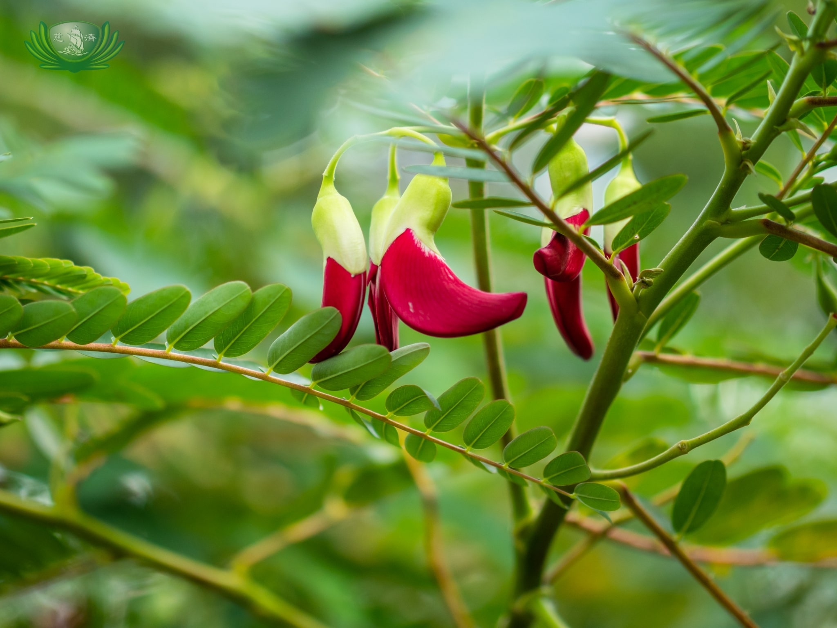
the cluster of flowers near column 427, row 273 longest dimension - 114 millimeters
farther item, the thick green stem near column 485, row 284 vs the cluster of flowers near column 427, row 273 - the thick green stem
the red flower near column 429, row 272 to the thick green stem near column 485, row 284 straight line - 60 millimeters
